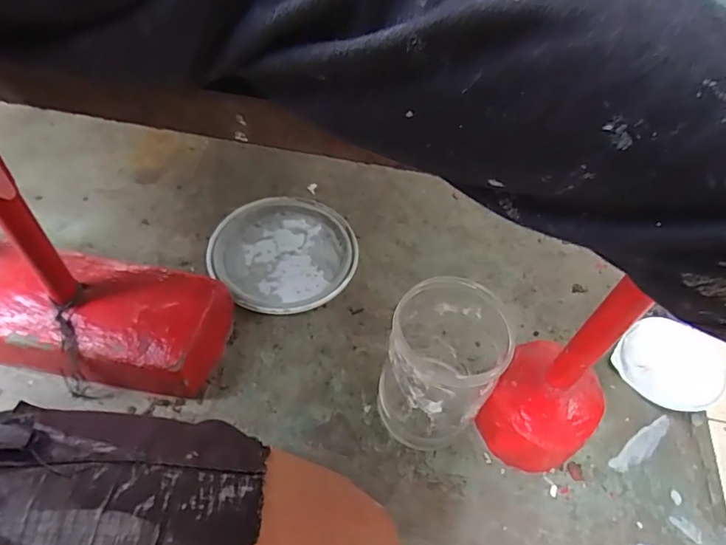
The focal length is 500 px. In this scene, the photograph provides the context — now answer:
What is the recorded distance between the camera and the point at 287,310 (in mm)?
566

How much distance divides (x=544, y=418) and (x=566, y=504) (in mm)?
99

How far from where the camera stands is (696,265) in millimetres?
148

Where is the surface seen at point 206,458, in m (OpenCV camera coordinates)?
(-0.102, 0.121, 0.326)

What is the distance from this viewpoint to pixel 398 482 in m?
0.47

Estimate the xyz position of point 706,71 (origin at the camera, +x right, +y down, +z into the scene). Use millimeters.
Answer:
(87, -51, 127)

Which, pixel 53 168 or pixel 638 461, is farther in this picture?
pixel 53 168

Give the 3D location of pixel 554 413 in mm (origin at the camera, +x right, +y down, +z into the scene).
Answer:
(168, 123, 439)

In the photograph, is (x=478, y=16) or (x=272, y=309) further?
(x=272, y=309)

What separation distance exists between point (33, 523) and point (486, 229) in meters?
0.57

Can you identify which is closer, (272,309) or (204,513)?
(204,513)

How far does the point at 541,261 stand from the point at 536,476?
28.3cm

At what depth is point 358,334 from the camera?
56.9 cm

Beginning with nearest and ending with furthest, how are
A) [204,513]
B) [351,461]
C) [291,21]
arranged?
[291,21] < [204,513] < [351,461]

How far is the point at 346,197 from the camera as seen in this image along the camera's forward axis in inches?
27.46

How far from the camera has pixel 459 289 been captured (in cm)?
44.0

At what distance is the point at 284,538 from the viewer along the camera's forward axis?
1.016 feet

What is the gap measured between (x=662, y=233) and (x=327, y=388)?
0.42 meters

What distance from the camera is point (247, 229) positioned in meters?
0.64

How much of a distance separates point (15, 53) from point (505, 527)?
0.48m

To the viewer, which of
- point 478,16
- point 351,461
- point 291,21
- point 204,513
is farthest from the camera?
point 351,461

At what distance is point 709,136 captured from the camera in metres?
0.13

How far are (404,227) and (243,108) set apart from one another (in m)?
0.49
